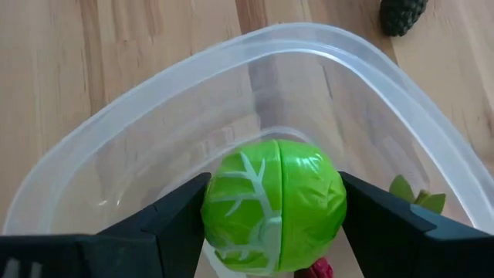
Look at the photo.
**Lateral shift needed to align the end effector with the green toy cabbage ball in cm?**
Left by 0.4 cm

